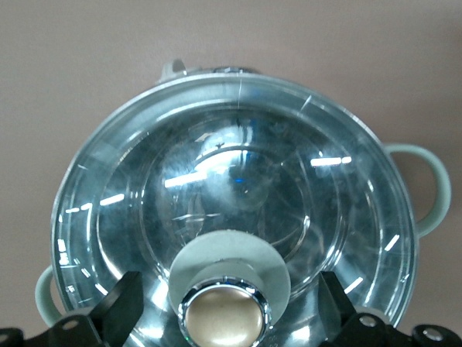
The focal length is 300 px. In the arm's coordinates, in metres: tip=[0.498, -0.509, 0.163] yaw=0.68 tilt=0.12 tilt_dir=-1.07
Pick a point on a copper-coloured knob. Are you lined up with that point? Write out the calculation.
Copper-coloured knob: pixel (225, 316)
Going straight down, the gripper lands at: (231, 277)
Gap right in the picture ≈ -0.001 m
Gap up in the picture ≈ -0.004 m
Picture right, in the arm's axes = (cos(yaw), sin(yaw)) = (cos(0.68), sin(0.68)) = (0.778, 0.629)
Picture up, in the arm's axes = (-sin(yaw), cos(yaw)) = (-0.629, 0.778)
Move = gap right × picture right + gap up × picture up = -0.001 × (0.778, 0.629) + (-0.004) × (-0.629, 0.778) = (0.002, -0.004) m
Target = tip + move = (0.498, -0.509) + (0.002, -0.004) = (0.500, -0.513) m
Distance to move = √(0.002² + (-0.004)²) = 0.004 m
Lined up (within 0.02 m)? 0.004 < 0.02, so yes
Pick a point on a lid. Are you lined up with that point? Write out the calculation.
Lid: pixel (233, 176)
Going straight down, the gripper lands at: (231, 277)
Gap right in the picture ≈ -0.002 m
Gap up in the picture ≈ 0.044 m
Picture right, in the arm's axes = (cos(yaw), sin(yaw)) = (cos(0.68), sin(0.68)) = (0.778, 0.629)
Picture up, in the arm's axes = (-sin(yaw), cos(yaw)) = (-0.629, 0.778)
Move = gap right × picture right + gap up × picture up = -0.002 × (0.778, 0.629) + 0.044 × (-0.629, 0.778) = (-0.029, 0.033) m
Target = tip + move = (0.498, -0.509) + (-0.029, 0.033) = (0.469, -0.476) m
Distance to move = √((-0.029)² + 0.033²) = 0.044 m
Lined up (within 0.02 m)? 0.044 ≥ 0.02, so no
